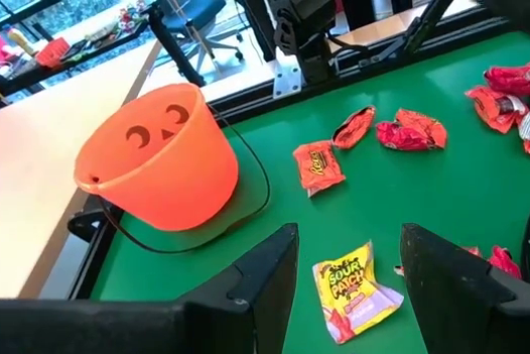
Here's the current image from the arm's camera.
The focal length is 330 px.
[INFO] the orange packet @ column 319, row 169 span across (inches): 1.9
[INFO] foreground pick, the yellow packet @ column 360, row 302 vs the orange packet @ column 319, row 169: yellow packet
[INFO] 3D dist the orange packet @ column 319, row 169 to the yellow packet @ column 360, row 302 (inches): 6.8
